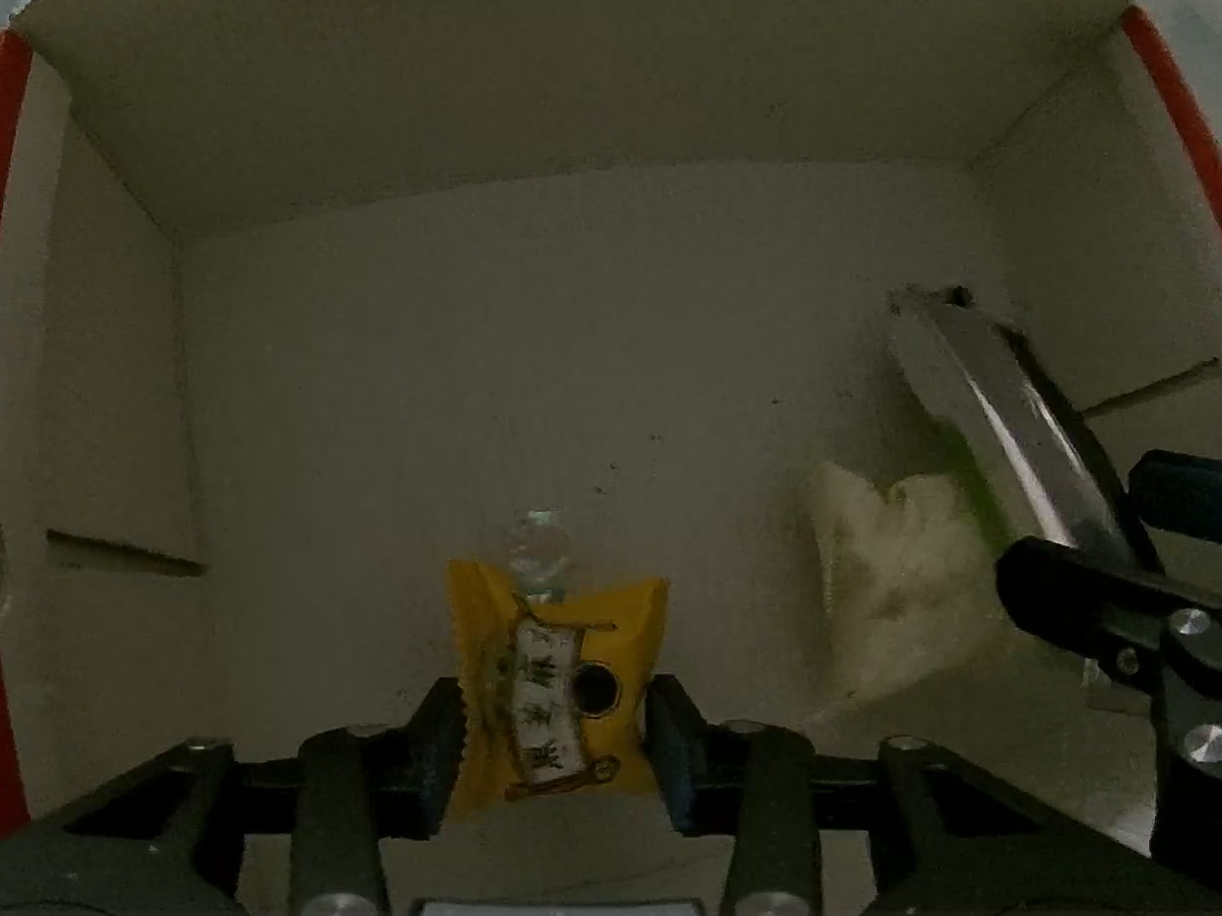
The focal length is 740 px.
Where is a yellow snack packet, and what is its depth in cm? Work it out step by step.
Location: (556, 681)
Edges: (462, 690), (642, 690)
Apparent size = 642 - 462 = 180 px
True size: about 3.4 cm
Depth = focal length * true size / apparent size = 740 * 3.4 / 180 = 14.0 cm
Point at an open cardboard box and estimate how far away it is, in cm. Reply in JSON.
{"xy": [566, 109], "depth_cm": 17.2}
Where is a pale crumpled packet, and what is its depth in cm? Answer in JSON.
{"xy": [892, 573], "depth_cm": 16.2}
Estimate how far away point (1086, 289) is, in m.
0.177
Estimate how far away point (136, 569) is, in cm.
14.1
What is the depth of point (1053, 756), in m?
0.200
